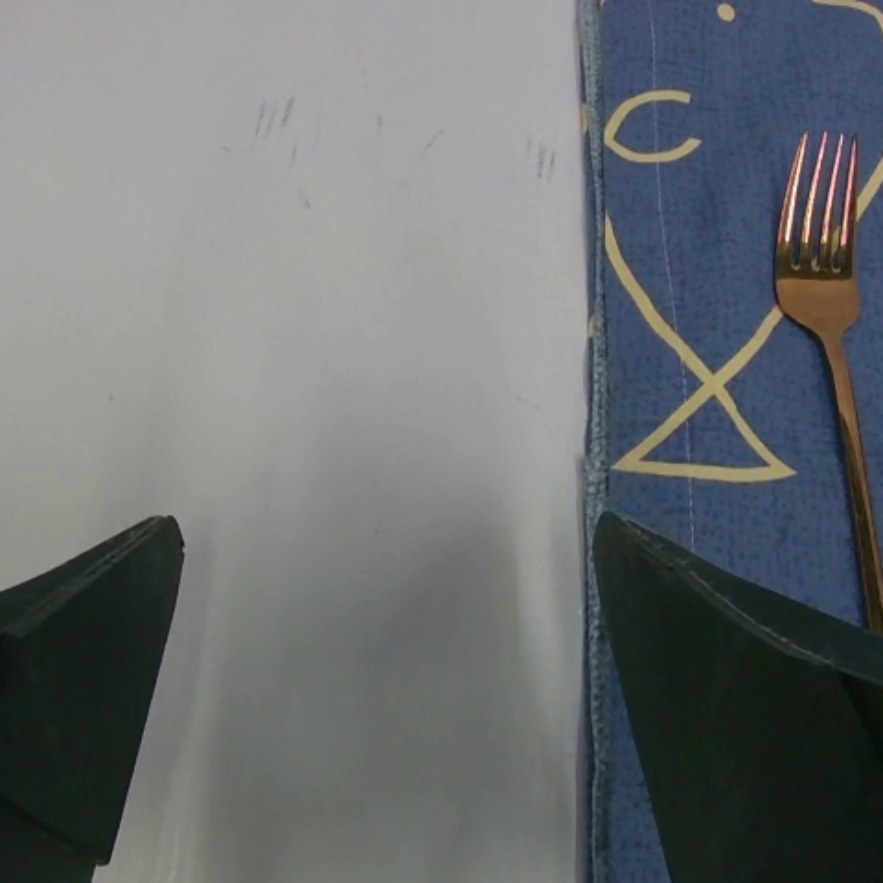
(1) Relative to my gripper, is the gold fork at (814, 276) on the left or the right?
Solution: To reach the gold fork at (814, 276), the hand has to go right.
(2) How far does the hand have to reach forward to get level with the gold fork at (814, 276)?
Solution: For the fingertips to be even with the gold fork at (814, 276), the arm must advance 9.0cm.
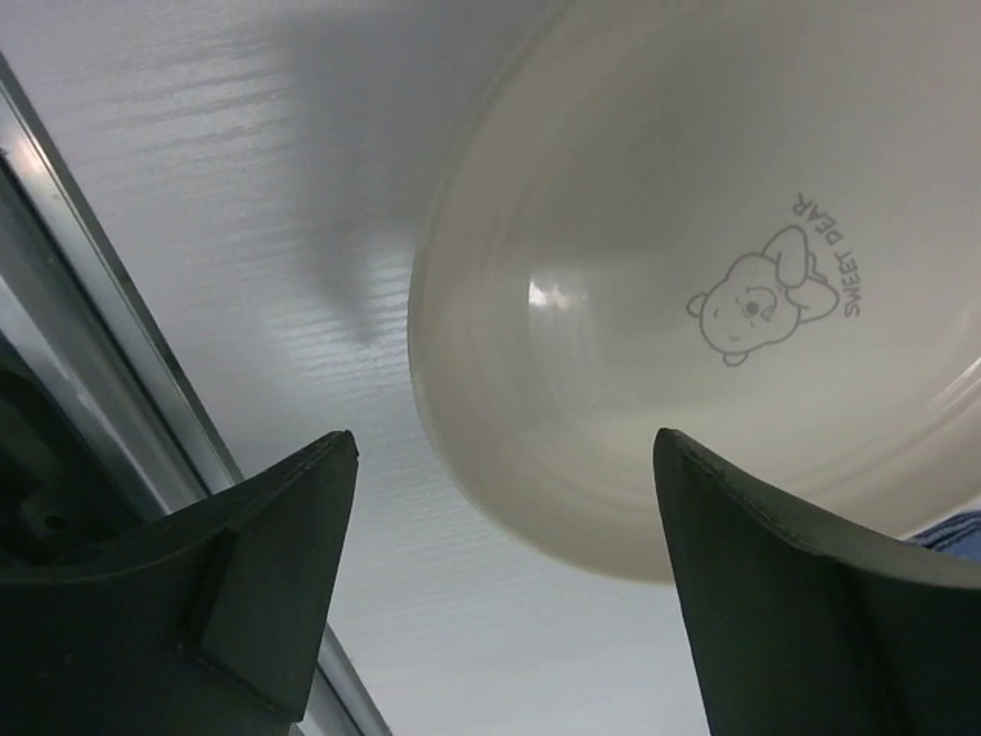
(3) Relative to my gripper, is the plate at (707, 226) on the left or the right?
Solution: To reach the plate at (707, 226), the hand has to go right.
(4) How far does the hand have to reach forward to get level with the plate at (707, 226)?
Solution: For the fingertips to be even with the plate at (707, 226), the arm must advance 4.4cm.
